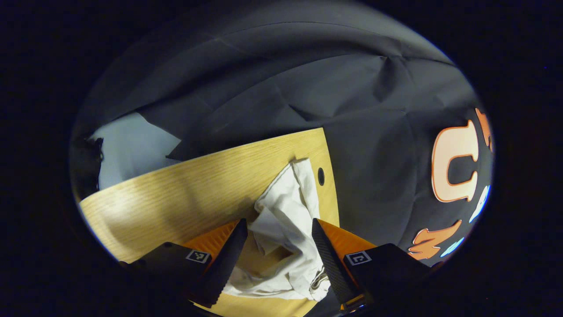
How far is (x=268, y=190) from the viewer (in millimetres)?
202

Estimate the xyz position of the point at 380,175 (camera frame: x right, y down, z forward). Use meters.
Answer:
(0.343, 0.058, 0.398)

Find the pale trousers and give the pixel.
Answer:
(286, 220)

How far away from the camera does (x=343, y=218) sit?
0.534m

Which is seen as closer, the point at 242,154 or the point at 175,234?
the point at 175,234

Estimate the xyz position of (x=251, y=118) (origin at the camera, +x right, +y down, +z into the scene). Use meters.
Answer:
(-0.094, -0.151, 0.416)

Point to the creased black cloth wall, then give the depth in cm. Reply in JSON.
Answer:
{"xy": [281, 88], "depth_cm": 34.1}

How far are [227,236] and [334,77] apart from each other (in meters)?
0.426

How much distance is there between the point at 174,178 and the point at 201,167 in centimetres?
3.4

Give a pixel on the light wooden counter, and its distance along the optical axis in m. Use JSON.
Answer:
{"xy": [184, 193], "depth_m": 0.111}

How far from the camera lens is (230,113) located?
417mm

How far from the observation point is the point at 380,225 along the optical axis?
0.414 metres

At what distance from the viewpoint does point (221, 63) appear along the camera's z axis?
26.8 cm

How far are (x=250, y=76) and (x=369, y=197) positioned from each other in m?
0.611

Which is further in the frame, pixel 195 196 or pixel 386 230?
pixel 386 230

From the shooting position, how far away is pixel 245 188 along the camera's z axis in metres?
0.176

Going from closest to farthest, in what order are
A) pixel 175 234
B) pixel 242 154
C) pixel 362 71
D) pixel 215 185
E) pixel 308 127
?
pixel 175 234, pixel 215 185, pixel 242 154, pixel 362 71, pixel 308 127

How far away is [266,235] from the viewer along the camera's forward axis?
0.151 meters

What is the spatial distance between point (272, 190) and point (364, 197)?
1.398ft

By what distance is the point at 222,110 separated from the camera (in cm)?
41.7
